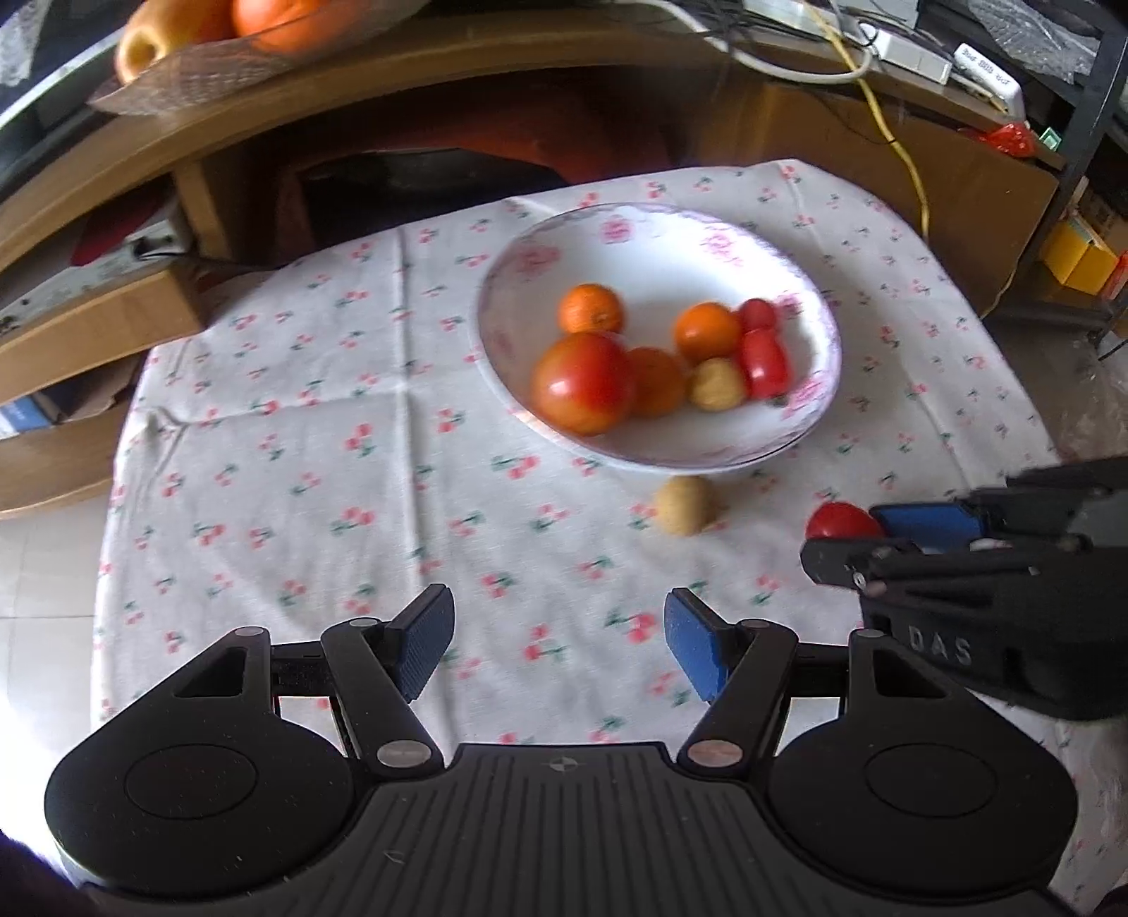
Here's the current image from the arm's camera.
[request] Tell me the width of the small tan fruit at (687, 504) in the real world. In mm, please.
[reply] 27
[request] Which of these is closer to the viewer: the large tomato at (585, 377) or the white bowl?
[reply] large tomato
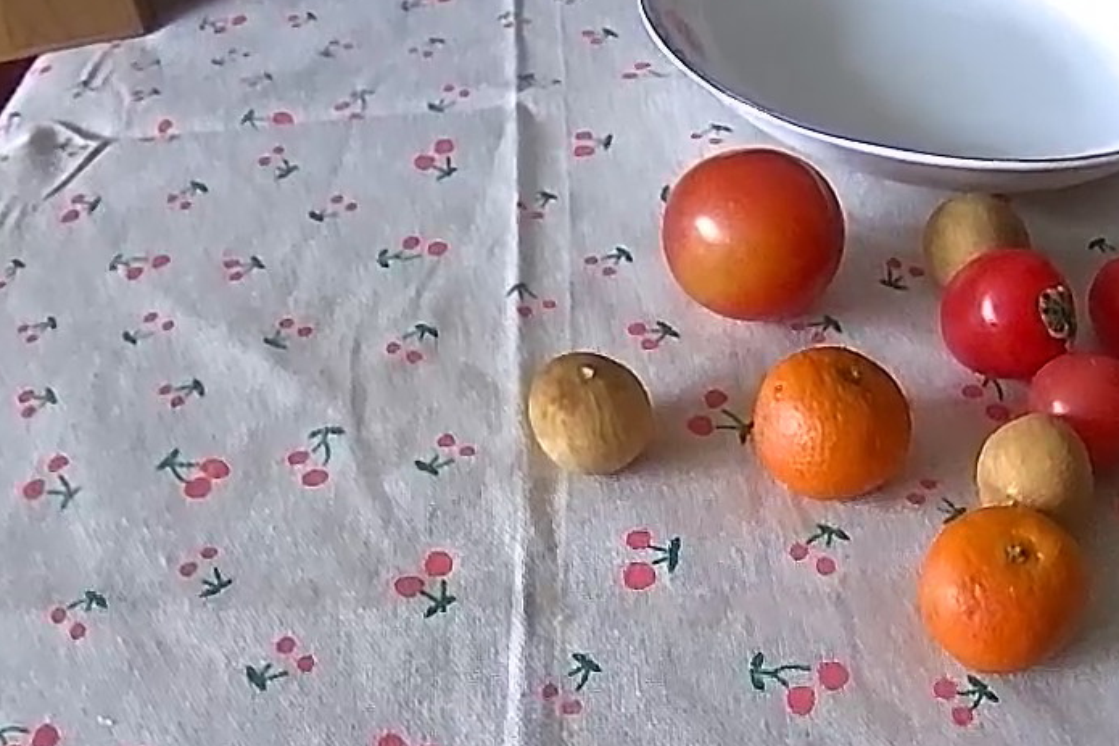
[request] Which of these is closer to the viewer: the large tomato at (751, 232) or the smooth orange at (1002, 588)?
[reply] smooth orange
